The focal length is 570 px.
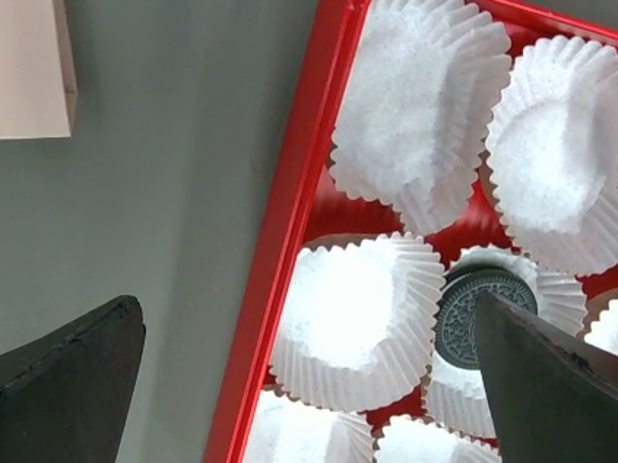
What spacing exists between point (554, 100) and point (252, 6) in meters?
0.119

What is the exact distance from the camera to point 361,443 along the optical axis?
246 mm

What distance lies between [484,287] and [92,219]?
0.157 metres

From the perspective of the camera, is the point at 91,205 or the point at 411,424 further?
the point at 411,424

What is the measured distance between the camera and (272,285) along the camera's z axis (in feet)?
0.573

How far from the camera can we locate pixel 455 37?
200 mm

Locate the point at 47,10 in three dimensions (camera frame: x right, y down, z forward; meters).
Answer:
(-0.082, -0.069, 0.176)

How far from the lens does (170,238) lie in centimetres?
22.4

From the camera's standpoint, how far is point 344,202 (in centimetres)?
22.4

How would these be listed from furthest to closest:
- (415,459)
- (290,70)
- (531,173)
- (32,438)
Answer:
(415,459) > (531,173) > (290,70) > (32,438)

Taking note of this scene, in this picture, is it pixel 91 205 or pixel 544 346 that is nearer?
pixel 544 346

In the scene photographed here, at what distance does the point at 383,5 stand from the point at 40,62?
113 millimetres

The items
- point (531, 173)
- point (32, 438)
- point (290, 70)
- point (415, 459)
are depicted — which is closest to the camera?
point (32, 438)

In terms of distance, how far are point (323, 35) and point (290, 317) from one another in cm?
11.5

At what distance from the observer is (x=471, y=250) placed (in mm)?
223

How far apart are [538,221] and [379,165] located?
72 millimetres

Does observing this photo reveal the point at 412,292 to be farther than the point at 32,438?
Yes

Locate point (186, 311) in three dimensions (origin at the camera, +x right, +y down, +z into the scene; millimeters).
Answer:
(-51, 33, 236)

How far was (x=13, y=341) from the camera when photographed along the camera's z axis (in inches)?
9.11

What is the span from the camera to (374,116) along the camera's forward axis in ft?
0.697

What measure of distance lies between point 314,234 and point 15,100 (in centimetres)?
11.6

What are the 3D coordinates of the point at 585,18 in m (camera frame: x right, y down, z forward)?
(0.103, -0.080, 0.213)

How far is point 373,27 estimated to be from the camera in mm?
198
